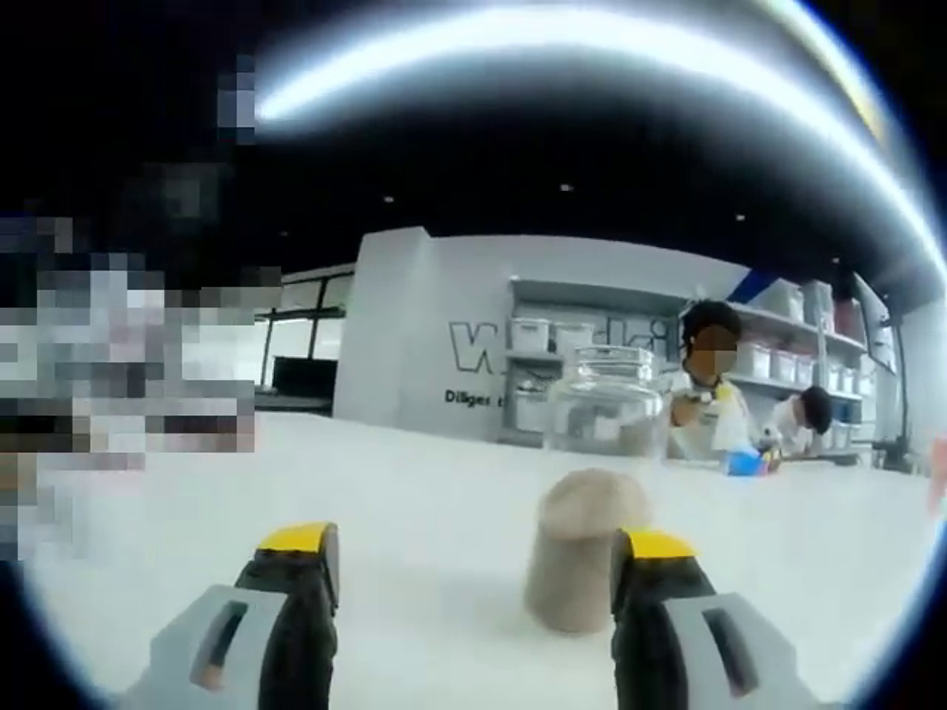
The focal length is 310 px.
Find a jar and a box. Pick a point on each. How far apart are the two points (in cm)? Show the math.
Jar: at (610, 406), depth ≈ 14.3 cm
Box: at (527, 332), depth ≈ 218.0 cm
Difference across the image ≈ 50.0 cm
Depth difference = 218.0 − 14.3 = 203.7 cm
Distance = √(difference across the image² + depth difference²) = √(50.0² + 203.7²) = 209.7 cm
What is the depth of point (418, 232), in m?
2.825
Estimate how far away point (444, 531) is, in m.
0.291
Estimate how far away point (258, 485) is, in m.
0.303
